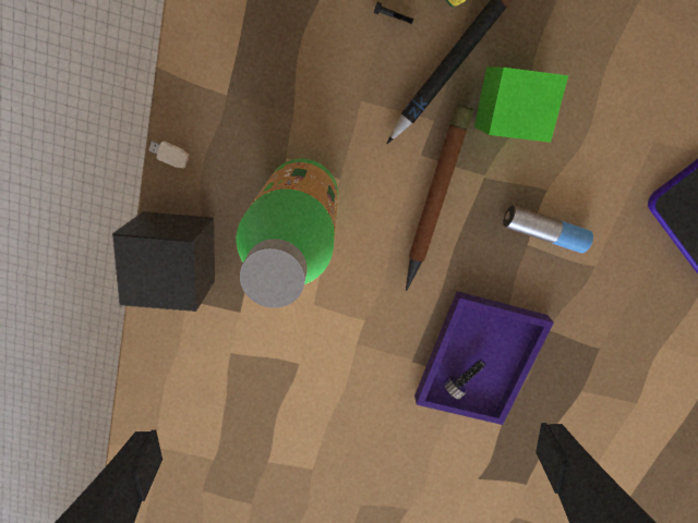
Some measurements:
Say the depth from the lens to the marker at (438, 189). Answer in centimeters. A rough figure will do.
around 36 centimeters
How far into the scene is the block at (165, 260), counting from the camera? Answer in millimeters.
around 333 millimeters
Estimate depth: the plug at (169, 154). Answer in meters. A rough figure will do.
around 0.35 meters
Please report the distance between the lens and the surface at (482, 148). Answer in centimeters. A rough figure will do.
around 36 centimeters
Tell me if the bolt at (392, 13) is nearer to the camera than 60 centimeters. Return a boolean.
true
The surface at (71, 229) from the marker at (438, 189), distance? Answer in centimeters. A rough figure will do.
around 96 centimeters
